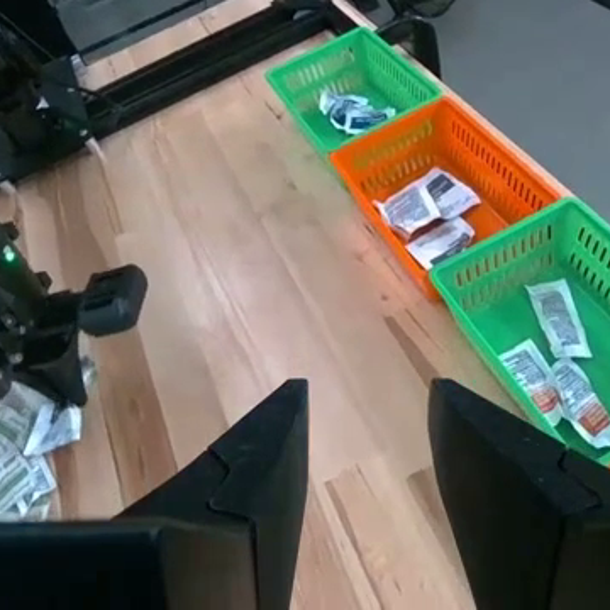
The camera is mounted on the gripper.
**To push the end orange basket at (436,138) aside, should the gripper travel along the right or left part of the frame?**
Right.

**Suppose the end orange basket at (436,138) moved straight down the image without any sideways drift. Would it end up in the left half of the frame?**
No.

